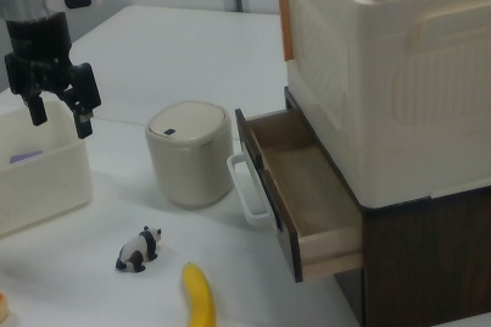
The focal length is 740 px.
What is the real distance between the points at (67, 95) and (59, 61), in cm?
4.6
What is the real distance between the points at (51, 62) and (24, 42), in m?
0.044
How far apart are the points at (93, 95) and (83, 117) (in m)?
0.034
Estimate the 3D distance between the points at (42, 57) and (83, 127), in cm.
10.6
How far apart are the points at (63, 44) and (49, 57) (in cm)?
2.6
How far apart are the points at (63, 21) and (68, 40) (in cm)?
2.6
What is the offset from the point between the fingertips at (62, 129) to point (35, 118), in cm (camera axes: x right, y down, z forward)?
-4.0, -1.6, 1.4
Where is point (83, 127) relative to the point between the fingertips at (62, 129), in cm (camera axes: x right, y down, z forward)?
3.6, 0.0, -4.3
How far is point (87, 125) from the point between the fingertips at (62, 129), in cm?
6.0
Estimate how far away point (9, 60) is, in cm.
99.9
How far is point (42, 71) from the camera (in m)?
0.969
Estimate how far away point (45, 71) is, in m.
0.964
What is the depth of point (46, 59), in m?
0.934
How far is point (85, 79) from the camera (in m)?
0.943
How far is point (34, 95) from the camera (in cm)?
102.7
